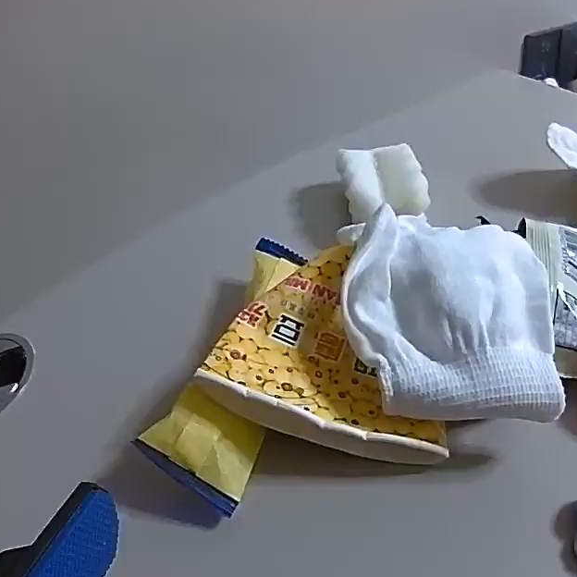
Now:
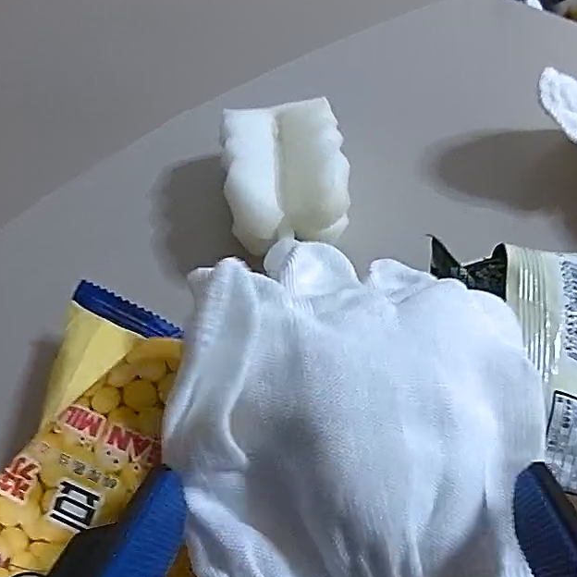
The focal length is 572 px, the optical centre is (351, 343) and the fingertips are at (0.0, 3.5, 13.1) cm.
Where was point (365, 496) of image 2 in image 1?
[458, 302]
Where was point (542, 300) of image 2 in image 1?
[548, 245]
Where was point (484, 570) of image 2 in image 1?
[522, 349]
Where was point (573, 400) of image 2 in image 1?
[569, 296]
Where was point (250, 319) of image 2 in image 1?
[394, 229]
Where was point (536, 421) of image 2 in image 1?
[545, 291]
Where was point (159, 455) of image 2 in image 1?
[340, 299]
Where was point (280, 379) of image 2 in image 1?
[409, 256]
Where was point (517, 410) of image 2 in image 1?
[533, 282]
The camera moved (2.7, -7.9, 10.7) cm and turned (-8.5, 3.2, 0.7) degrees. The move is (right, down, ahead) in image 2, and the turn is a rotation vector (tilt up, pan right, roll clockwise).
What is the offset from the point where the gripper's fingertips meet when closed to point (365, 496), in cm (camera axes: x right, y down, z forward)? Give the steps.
Match in image 1: (458, 302)
Lens distortion: small
Without the rotation = (458, 302) rotated by (8.5, -3.2, -0.7) degrees = (426, 215)
Shift in y = 215 − 496 = -281 px
Pixels from centre = 215 − 343 = -128 px
Depth = (focal length × move down − pixels from centre × move ahead) / shift = (572 × (-7.9) − (-128) × 10.7) / (-281) = (-4518.8 − (-1369.6)) / (-281) = -3149.2 / (-281) = 11.2 cm
Right of the camera = (x − centre x) × depth / focal length = (365 − 351) × 11.2 / 572 = 0.3 cm
Down from the camera = (y − centre y) × depth / focal length = (496 − 343) × 11.2 / 572 = 3.0 cm
From the fingertips = (right, down, depth) − fingertips = (0.3, 3.0, 11.2) − (0.0, 3.5, 13.1) = (0.3, -0.5, -1.9) cm
Would closing now pinch that exact spot? yes
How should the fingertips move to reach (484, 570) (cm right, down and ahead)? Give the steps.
Match in image 1: (522, 349)
Lens distortion: large, but it has little effect on this depth
Without the rotation = (522, 349) rotated by (8.5, -3.2, -0.7) degrees = (489, 262)
Shift in y = 262 − 570 = -308 px
Pixels from centre = 262 − 343 = -81 px
Depth = (focal length × move down − pixels from centre × move ahead) / shift = (572 × (-7.9) − (-81) × 10.7) / (-308) = (-4518.8 − (-866.7)) / (-308) = -3652.1 / (-308) = 11.9 cm
Right of the camera ≈ 3.0 cm
Down from the camera ≈ 5.1 cm
From the fingertips = (right, down, depth) − fingertips = (3.0, 5.1, 11.9) − (0.0, 3.5, 13.1) = (3.0, 1.6, -1.2) cm
Would closing now pinch that exact spot? maybe
